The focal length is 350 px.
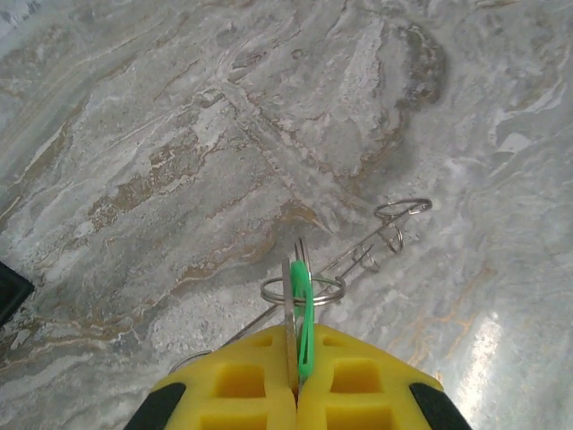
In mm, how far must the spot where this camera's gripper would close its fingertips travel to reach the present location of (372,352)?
25

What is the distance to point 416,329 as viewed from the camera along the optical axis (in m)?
0.277

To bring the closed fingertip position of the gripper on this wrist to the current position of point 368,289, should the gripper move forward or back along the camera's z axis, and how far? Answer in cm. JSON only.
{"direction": "forward", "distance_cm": 19.4}

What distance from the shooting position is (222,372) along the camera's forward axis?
6.9 centimetres

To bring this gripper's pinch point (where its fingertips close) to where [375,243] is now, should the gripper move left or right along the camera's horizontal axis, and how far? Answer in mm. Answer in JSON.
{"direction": "right", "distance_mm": 71}

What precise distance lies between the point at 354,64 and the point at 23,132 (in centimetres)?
33.0

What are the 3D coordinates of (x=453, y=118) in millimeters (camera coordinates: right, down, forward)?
(161, -96, 345)

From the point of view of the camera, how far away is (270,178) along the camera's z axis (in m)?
0.318

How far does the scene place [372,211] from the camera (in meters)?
0.310

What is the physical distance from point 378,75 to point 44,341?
381mm

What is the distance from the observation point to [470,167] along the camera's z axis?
1.073ft

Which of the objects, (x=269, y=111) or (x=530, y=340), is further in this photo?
(x=269, y=111)

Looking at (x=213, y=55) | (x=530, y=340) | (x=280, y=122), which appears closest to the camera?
(x=530, y=340)

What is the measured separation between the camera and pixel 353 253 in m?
0.297

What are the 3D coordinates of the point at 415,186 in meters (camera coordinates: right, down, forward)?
(0.114, -0.026, 0.319)

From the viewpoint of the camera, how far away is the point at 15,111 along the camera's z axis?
1.102 feet

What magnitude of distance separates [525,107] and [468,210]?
13.7 cm

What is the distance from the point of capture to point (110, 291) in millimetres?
281

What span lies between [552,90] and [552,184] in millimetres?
112

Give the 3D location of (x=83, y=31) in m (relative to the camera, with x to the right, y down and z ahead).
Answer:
(-0.222, -0.197, 0.372)

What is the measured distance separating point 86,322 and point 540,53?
51.3 cm

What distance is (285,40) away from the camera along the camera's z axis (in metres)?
0.374

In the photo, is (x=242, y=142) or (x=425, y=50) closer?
(x=242, y=142)

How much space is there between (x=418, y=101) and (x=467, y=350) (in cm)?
23.4

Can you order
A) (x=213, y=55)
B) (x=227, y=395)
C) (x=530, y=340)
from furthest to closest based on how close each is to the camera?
(x=213, y=55) → (x=530, y=340) → (x=227, y=395)

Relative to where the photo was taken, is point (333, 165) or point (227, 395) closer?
point (227, 395)

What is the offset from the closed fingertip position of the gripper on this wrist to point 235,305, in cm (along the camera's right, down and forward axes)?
(-4.6, 3.7, 18.6)
